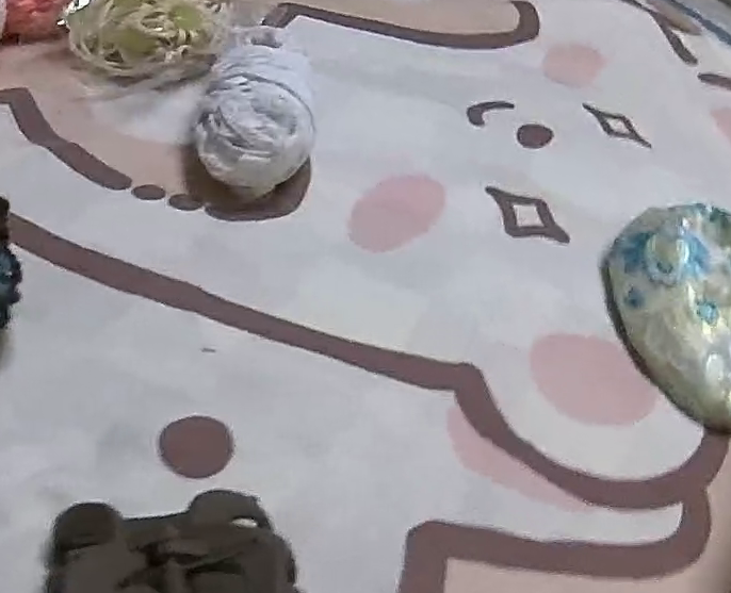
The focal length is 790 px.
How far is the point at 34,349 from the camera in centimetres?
23.0

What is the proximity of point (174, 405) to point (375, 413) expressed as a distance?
60 millimetres

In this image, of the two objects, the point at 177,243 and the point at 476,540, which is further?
the point at 177,243

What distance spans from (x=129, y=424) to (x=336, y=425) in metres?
0.061

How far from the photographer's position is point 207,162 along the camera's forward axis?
27.7 cm

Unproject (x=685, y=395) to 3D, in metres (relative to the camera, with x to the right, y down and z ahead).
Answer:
(0.117, 0.031, 0.269)

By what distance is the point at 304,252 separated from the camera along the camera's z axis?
280 mm

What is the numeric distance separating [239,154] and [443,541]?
146 mm

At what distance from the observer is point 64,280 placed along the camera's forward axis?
0.251 metres

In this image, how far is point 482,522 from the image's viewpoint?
8.69 inches

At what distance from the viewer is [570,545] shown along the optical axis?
0.222m

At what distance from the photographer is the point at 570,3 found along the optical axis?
1.459ft

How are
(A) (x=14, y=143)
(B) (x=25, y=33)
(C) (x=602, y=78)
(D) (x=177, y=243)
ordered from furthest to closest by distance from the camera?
(C) (x=602, y=78), (B) (x=25, y=33), (A) (x=14, y=143), (D) (x=177, y=243)

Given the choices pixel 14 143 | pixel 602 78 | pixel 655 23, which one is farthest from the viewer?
pixel 655 23

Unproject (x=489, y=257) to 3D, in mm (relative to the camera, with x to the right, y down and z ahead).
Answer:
(47, -15, 296)

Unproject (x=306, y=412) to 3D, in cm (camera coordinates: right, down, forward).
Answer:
(-1.7, 3.4, 23.3)

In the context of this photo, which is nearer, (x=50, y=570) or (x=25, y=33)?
(x=50, y=570)

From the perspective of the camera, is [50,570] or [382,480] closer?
[50,570]

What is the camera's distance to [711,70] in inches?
17.38

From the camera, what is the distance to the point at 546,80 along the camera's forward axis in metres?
0.390

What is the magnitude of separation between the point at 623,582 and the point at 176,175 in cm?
21.4

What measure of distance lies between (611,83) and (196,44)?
217 millimetres

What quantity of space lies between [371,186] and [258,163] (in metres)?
0.053
